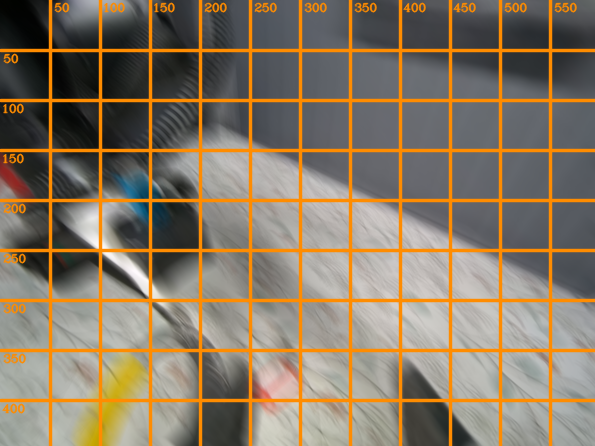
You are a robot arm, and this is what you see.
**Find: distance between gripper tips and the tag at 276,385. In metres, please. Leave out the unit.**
0.217

